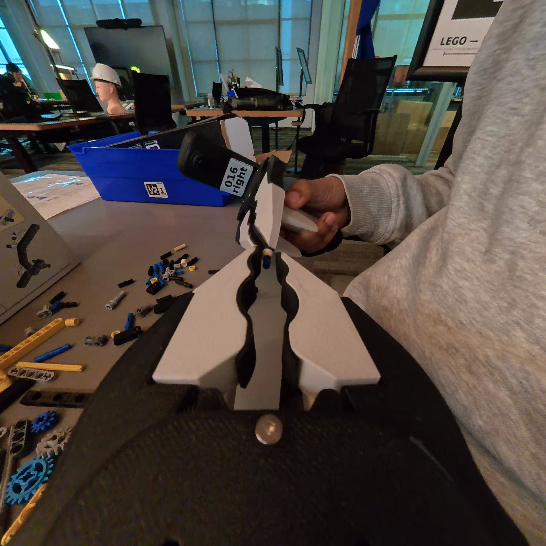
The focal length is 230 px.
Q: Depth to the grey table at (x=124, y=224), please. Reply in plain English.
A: The camera is separated from the grey table at (x=124, y=224) by 39 cm.
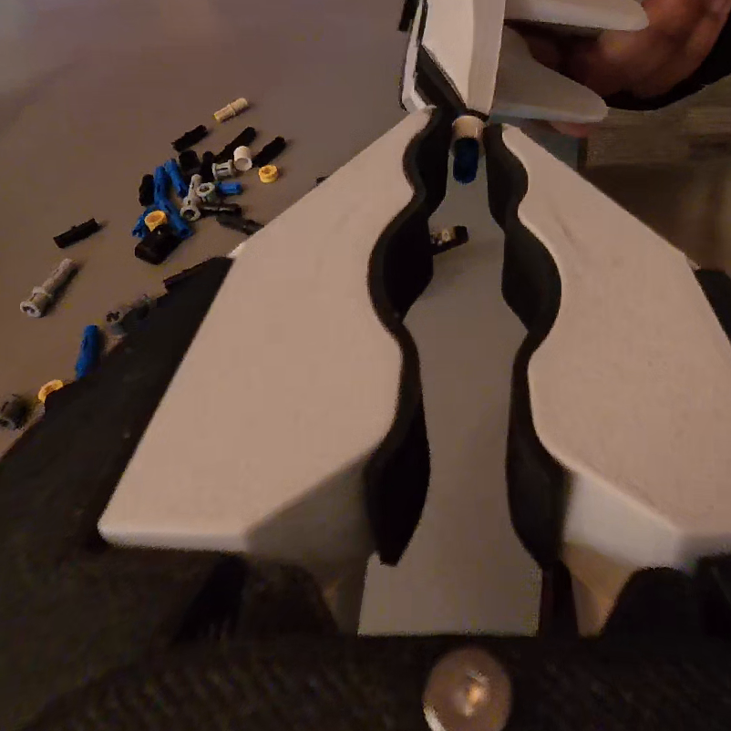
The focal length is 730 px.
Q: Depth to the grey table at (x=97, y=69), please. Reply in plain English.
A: The camera is separated from the grey table at (x=97, y=69) by 39 cm.
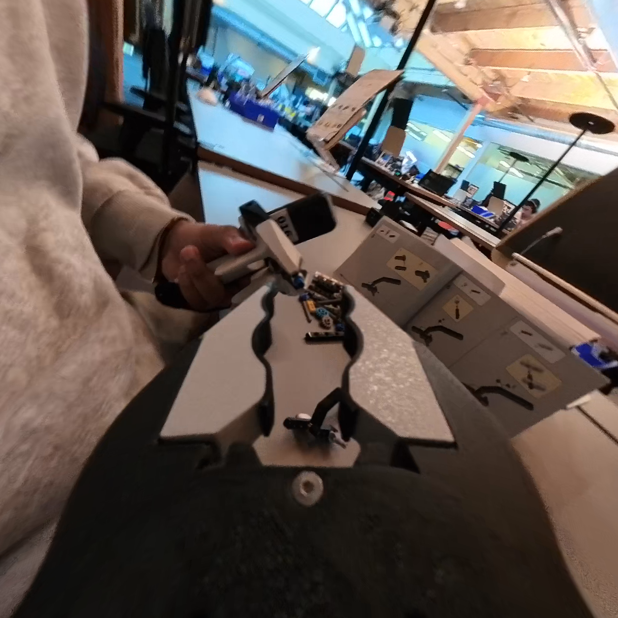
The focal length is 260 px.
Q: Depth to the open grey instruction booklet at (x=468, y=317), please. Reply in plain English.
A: The camera is separated from the open grey instruction booklet at (x=468, y=317) by 34 cm.
